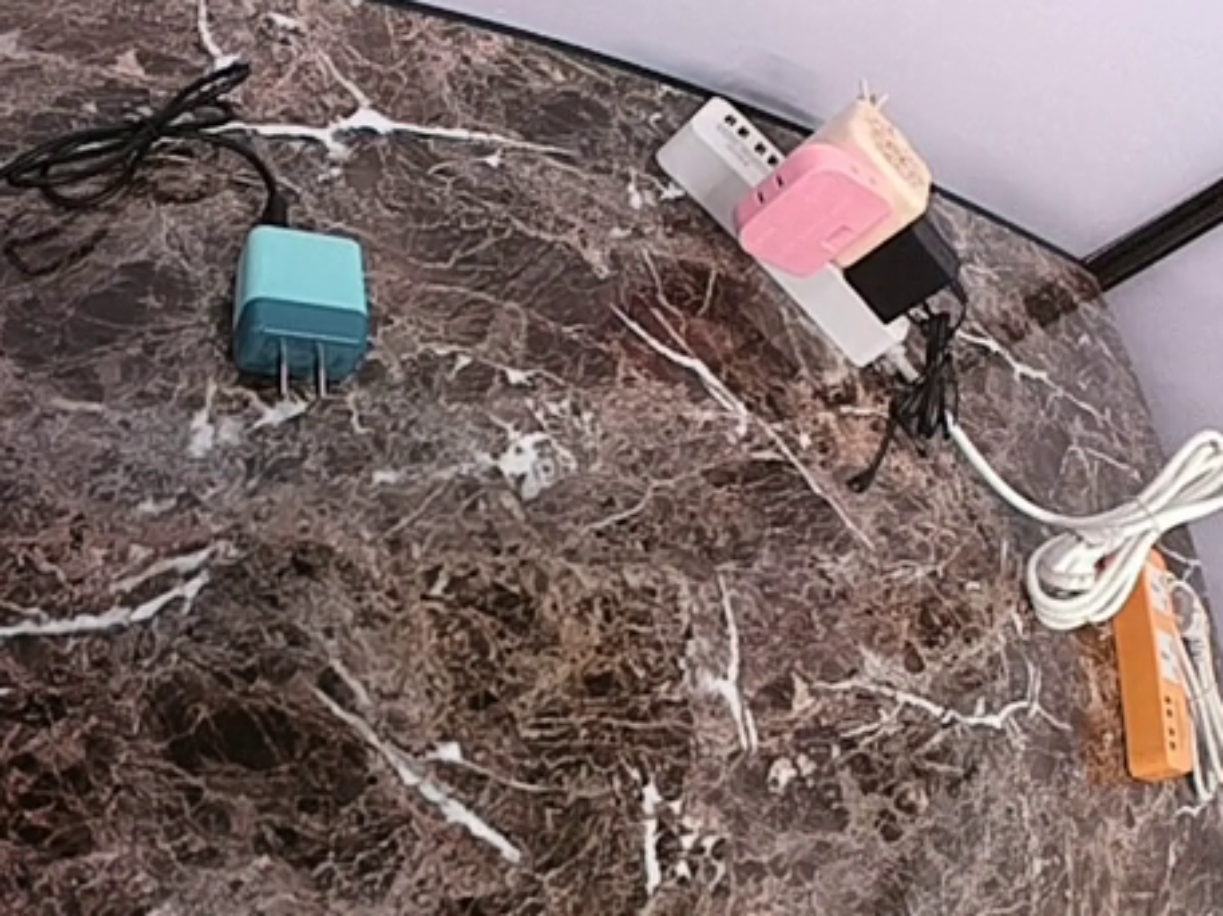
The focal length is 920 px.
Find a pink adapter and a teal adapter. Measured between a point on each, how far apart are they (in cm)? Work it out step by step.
Pink adapter: pixel (820, 202), depth ≈ 37.1 cm
Teal adapter: pixel (303, 320), depth ≈ 28.2 cm
Difference across the image ≈ 22.2 cm
Depth difference = 37.1 - 28.2 = 8.9 cm
Total distance = sqrt(difference across the image^2 + depth difference^2) = sqrt(22.2^2 + 8.9^2) = 23.9 cm
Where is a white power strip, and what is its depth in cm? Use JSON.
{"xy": [718, 159], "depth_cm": 41.8}
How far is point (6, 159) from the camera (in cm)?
27.7
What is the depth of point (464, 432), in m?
0.328
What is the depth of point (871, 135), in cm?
37.4
